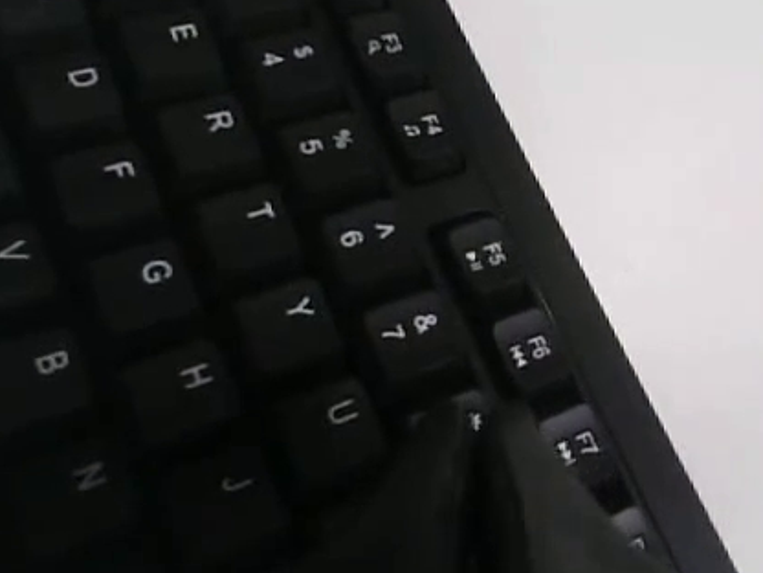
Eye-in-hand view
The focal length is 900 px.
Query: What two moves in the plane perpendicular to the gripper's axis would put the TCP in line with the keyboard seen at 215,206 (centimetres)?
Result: left 4.4 cm and up 2.8 cm
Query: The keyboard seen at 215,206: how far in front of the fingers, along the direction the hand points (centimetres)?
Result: roughly 4.9 cm
